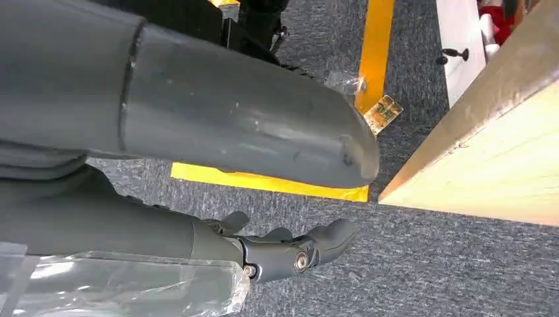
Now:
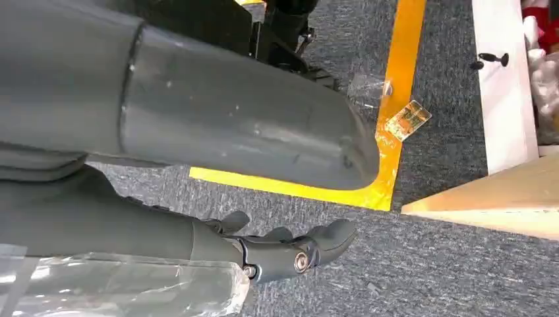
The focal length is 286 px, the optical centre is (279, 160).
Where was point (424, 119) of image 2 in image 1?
[397, 112]
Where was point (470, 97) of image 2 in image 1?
[438, 91]
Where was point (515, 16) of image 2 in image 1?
[473, 14]
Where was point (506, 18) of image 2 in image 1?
[465, 16]
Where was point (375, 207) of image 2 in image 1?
[353, 199]
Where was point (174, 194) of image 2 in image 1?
[156, 195]
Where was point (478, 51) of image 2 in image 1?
[443, 47]
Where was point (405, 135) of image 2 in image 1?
[379, 128]
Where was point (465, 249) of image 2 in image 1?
[437, 234]
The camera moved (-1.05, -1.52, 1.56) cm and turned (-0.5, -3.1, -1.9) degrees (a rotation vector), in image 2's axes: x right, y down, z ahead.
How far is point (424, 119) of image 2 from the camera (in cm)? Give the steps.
In image 1: (397, 112)
Lens distortion: small
Corrected for the turn = (397, 112) rotated by (0.5, 3.1, 1.9) degrees = (417, 113)
Disparity in x = 417 - 424 = -7 px, too small to triangulate
Estimated depth ≈ 63.8 cm
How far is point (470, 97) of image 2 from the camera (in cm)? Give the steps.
In image 1: (438, 91)
Lens distortion: small
Corrected for the turn = (438, 91) rotated by (0.5, 3.1, 1.9) degrees = (462, 92)
Disparity in x = 462 - 470 = -8 px, too small to triangulate
Estimated depth ≈ 61.4 cm
